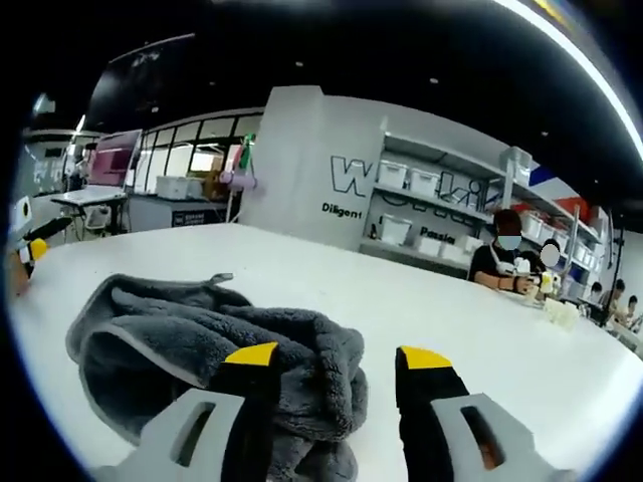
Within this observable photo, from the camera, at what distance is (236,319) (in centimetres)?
16.7

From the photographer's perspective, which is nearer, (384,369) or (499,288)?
(384,369)

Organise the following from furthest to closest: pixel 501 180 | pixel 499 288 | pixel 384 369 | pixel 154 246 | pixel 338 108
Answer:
pixel 338 108 > pixel 501 180 > pixel 499 288 > pixel 154 246 > pixel 384 369

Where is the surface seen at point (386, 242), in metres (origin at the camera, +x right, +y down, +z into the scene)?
(0.547, -0.095, 2.205)

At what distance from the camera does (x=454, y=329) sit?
1.286 ft

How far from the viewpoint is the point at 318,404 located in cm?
13.6

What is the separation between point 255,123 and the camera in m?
3.229

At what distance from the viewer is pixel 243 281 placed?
1.395 feet

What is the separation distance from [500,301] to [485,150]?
2.636 metres

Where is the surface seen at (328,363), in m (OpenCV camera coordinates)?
(-0.005, 0.089, 0.154)

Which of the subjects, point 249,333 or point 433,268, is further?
point 433,268

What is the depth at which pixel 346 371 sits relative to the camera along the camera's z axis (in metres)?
0.151

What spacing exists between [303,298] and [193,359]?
1.004 ft

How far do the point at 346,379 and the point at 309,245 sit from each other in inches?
33.07

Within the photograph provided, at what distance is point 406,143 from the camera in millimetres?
1927

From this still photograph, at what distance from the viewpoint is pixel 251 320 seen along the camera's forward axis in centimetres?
21.9

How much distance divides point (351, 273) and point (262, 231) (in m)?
0.623

